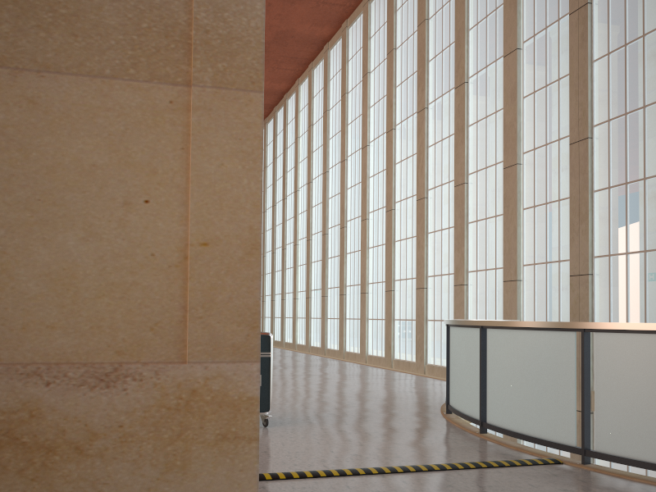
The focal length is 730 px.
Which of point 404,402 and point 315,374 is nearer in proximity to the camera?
point 404,402

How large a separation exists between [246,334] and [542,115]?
57.7ft

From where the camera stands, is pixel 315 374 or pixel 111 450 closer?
pixel 111 450

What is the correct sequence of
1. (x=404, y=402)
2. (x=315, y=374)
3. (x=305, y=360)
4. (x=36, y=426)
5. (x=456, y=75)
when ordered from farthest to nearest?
1. (x=305, y=360)
2. (x=456, y=75)
3. (x=315, y=374)
4. (x=404, y=402)
5. (x=36, y=426)

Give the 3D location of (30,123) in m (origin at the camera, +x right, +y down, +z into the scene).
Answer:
(-2.10, -0.86, 5.17)

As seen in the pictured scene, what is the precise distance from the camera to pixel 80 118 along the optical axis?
527 cm

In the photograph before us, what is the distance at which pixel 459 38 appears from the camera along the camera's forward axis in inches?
1024

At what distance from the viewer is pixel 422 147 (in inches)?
1127

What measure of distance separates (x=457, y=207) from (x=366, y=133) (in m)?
10.6

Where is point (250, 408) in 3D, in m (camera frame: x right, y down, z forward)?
(-0.58, 1.23, 5.40)

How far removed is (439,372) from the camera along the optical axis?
86.7ft

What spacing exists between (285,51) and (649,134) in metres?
29.6

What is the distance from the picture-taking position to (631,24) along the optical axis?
696 inches

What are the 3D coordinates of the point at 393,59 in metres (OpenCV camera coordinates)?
(2.83, -8.08, 32.07)

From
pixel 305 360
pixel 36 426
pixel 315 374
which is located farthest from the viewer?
pixel 305 360

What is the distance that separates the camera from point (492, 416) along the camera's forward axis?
10.8m

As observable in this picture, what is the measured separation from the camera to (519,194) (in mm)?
21897

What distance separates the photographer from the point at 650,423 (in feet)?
26.4

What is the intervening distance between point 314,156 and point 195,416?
39.5 m

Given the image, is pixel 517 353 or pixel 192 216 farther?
pixel 517 353

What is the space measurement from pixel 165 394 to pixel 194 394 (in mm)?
213

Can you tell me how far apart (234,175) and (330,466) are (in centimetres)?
447

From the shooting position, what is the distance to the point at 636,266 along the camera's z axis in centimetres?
1699
